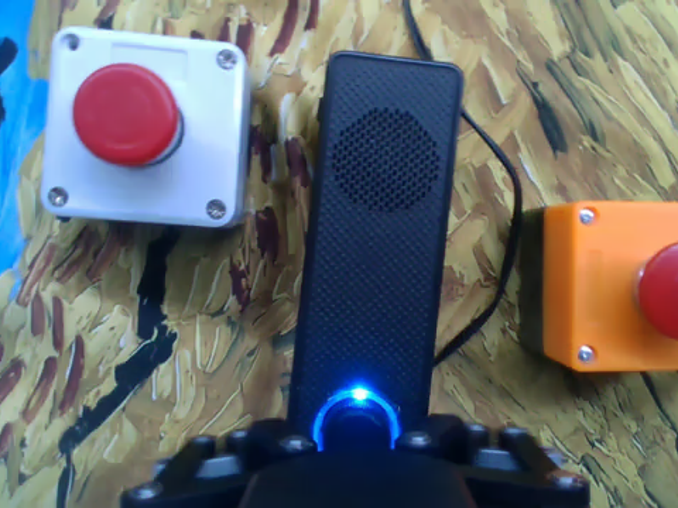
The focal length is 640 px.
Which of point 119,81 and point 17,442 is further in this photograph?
point 17,442

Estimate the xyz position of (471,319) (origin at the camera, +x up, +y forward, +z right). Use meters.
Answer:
(-0.034, 0.326, 0.068)

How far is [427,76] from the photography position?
26.7cm

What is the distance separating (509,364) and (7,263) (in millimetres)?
250

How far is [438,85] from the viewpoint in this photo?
0.27m

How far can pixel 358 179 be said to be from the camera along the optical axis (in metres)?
0.27

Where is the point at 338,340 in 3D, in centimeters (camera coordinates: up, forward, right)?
(-3.7, 26.8, 0.0)

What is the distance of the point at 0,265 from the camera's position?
30.8cm

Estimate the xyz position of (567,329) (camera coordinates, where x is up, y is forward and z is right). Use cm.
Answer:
(-3.3, 27.2, 9.8)

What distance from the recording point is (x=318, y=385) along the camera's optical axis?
0.27 m

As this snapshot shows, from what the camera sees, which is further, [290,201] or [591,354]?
[290,201]

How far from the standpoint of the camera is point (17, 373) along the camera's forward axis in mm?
311

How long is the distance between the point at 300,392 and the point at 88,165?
123mm

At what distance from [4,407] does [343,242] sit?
0.599 ft

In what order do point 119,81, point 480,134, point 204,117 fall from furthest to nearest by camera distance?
point 480,134
point 204,117
point 119,81

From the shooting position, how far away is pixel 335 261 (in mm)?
267

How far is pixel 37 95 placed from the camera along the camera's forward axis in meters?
0.31

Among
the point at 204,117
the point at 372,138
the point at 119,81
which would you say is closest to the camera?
the point at 119,81

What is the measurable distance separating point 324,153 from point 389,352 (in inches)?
3.48

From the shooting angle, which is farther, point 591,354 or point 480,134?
point 480,134

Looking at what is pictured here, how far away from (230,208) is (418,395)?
0.11 m

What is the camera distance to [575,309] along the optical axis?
0.872 ft

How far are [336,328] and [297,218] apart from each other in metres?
0.07
